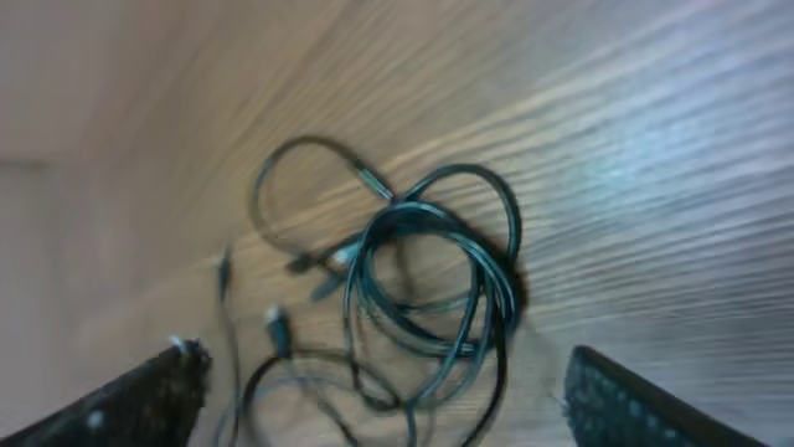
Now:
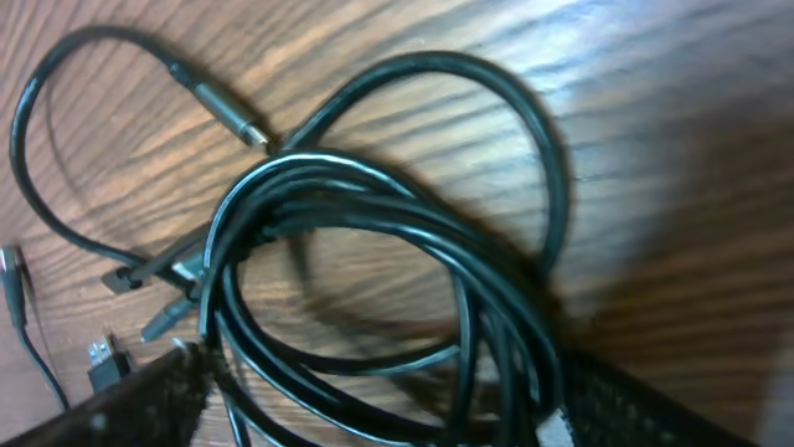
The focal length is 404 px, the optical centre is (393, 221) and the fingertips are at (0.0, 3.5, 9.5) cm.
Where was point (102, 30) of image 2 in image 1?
[310, 139]
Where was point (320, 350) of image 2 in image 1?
[404, 303]
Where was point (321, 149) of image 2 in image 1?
[419, 201]
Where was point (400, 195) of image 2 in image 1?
[449, 223]
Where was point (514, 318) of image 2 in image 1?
[495, 275]
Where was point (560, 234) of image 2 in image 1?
[517, 243]
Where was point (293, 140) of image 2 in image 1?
[404, 197]
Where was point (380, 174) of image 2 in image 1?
[443, 213]
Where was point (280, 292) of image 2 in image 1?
[388, 274]
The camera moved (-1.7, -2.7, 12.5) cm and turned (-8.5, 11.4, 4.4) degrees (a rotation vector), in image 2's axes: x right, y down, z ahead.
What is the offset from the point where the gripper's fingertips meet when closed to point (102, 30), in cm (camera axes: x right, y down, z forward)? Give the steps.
In image 1: (310, 139)
Lens distortion: small
With the camera's turn undone = (310, 139) rotated by (8.5, -11.4, -4.4) degrees = (206, 77)
Parallax in x = 206 − 102 = 104 px
Pixels from centre = 206 − 393 = -187 px
Depth = (focal length × move right − pixels from centre × move ahead) / parallax = (404 × (-1.7) − (-187) × 12.5) / 104 = (-686.8 − (-2337.5)) / 104 = 1650.7 / 104 = 15.9 cm
Right of the camera ≈ -11.6 cm
Down from the camera ≈ -7.6 cm
From the fingertips = (right, down, depth) − fingertips = (-11.6, -7.6, 15.9) − (0.0, 3.5, 9.5) = (-11.6, -11.1, 6.4) cm
Between the fingers? no
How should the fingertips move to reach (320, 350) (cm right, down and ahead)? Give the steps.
In image 1: (404, 303)
Lens distortion: small
With the camera's turn undone = (404, 303) rotated by (8.5, -11.4, -4.4) degrees = (327, 245)
Parallax in y = 245 − 350 = -105 px
Pixels from centre = 245 − 221 = 24 px
Depth = (focal length × move down − pixels from centre × move ahead) / parallax = (404 × (-2.7) − 24 × 12.5) / (-105) = (-1090.8 − 300) / (-105) = -1390.8 / (-105) = 13.2 cm
Right of the camera = (x − centre x) × depth / focal length = (320 − 393) × 13.2 / 404 = -2.4 cm
Down from the camera = (y − centre y) × depth / focal length = (350 − 221) × 13.2 / 404 = 4.2 cm
From the fingertips = (right, down, depth) − fingertips = (-2.4, 4.2, 13.2) − (0.0, 3.5, 9.5) = (-2.4, 0.7, 3.7) cm
Between the fingers? no
